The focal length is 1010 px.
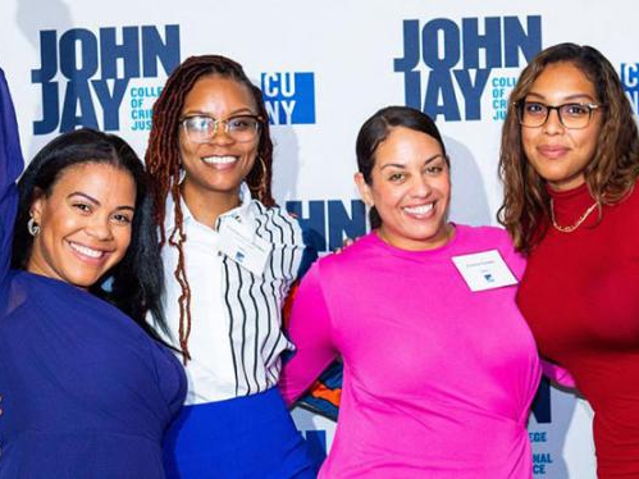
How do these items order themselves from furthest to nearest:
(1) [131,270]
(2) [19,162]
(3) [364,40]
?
(3) [364,40], (1) [131,270], (2) [19,162]

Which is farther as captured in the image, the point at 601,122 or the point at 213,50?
the point at 213,50

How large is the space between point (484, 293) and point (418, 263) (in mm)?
166

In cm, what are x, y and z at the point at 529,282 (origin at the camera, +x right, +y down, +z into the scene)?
(48, 10, 229)

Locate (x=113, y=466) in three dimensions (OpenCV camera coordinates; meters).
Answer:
(-0.37, 0.40, 1.80)

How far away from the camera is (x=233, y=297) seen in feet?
7.54

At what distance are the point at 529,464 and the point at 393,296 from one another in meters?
0.47

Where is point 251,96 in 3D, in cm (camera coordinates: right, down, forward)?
(-16, -34, 240)

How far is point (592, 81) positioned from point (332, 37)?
106 centimetres

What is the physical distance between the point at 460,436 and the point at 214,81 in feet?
3.21

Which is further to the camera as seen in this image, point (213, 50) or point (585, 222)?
point (213, 50)

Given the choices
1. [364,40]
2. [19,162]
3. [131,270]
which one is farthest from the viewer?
[364,40]

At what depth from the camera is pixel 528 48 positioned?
303cm

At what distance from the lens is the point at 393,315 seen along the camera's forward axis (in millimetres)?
2250

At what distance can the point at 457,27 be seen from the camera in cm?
303

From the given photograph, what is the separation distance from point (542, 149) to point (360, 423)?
2.40 ft

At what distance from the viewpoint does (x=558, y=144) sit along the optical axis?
2.17 m

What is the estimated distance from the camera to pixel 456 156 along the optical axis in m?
3.08

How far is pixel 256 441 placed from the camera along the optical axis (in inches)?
89.1

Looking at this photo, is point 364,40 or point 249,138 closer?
point 249,138

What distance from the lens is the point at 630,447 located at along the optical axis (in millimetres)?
2138

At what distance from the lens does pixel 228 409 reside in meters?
2.25

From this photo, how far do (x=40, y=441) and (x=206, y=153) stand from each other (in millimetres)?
813
